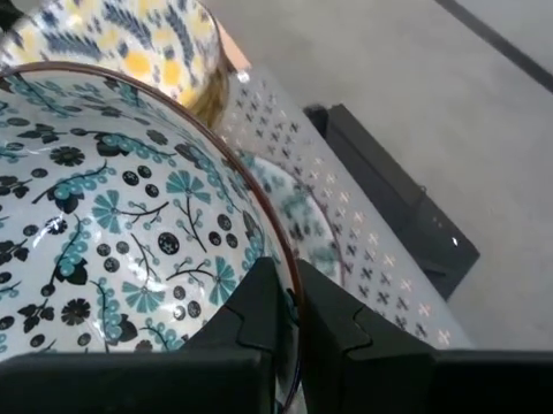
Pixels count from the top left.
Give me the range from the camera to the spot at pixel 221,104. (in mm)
roughly 224mm
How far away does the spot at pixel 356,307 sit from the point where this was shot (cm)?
roughly 7.5cm
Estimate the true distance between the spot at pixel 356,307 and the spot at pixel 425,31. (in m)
roughly 1.999m
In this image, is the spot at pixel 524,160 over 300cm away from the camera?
no
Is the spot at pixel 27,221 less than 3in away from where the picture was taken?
no
